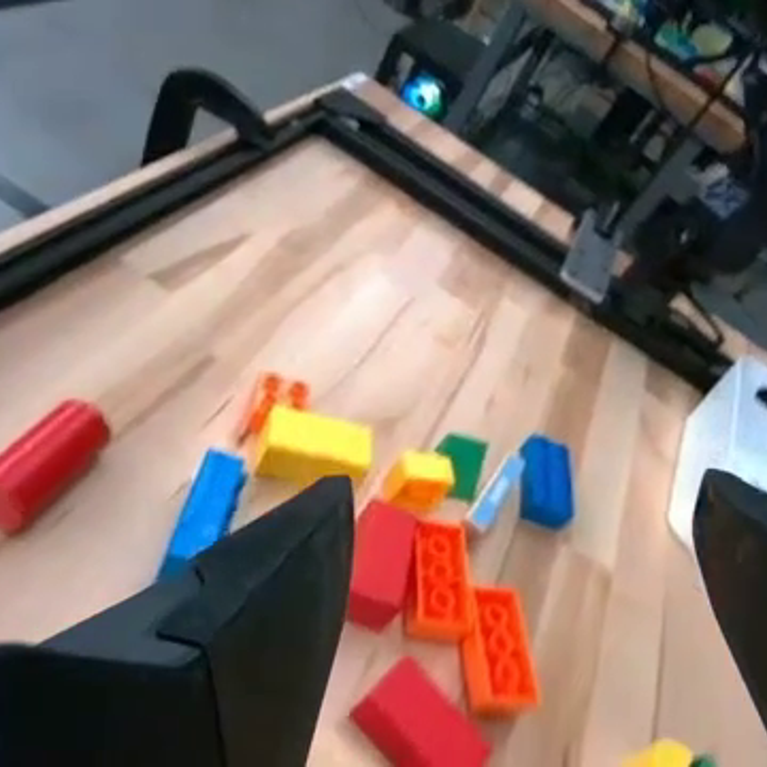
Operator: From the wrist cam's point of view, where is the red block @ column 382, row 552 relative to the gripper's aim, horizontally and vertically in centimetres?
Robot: 5.1 left, 15.0 down
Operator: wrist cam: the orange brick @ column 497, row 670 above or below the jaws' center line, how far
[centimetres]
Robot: 20.5 down
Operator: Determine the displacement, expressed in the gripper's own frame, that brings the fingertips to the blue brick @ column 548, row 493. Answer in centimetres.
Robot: 5.1 right, 17.3 down, 32.6 forward
